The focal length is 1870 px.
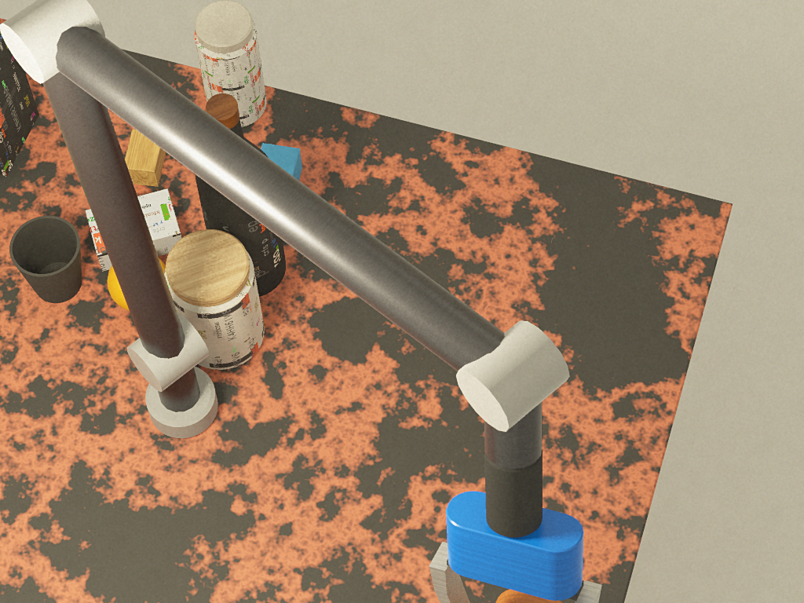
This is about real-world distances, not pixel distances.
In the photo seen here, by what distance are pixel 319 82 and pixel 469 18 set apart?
0.277 meters

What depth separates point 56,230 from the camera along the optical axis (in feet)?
6.434

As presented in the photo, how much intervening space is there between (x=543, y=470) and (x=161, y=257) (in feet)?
1.554

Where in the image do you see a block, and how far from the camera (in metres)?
(144, 159), 2.033 metres

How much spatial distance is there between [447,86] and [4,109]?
1160mm

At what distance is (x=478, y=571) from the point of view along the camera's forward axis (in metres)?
1.418

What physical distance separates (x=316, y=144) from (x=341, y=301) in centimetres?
20.0

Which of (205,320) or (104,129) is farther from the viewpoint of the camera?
(205,320)

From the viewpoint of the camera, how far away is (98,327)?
1971mm

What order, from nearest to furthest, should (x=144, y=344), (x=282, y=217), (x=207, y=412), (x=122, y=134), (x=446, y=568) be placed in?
(x=282, y=217)
(x=446, y=568)
(x=144, y=344)
(x=207, y=412)
(x=122, y=134)

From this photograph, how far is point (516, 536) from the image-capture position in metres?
1.381

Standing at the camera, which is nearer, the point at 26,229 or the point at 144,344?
the point at 144,344

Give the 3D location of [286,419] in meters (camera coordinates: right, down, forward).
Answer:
(-0.119, 0.121, 1.915)

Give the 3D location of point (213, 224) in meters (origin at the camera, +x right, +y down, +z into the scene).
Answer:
(-0.188, -0.077, 1.866)

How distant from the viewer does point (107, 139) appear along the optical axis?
1.513m

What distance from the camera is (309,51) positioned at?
10.108 ft

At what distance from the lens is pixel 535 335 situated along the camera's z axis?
1296 mm

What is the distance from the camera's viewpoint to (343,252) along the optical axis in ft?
4.356
